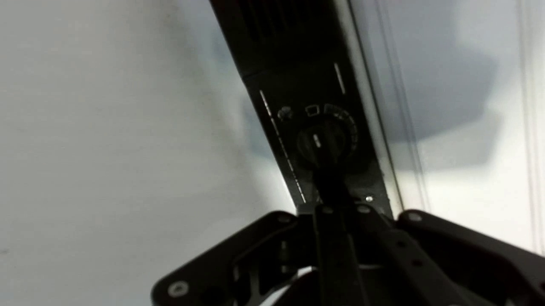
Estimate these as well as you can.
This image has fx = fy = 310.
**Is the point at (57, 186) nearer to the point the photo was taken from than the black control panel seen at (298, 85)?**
Yes.

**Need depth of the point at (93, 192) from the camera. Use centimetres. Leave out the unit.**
10.9

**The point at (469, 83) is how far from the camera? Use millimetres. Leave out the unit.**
141

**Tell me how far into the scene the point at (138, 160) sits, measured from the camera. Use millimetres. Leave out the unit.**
121

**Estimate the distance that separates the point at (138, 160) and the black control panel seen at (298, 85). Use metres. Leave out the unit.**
0.077

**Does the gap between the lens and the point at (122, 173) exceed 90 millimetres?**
Yes.

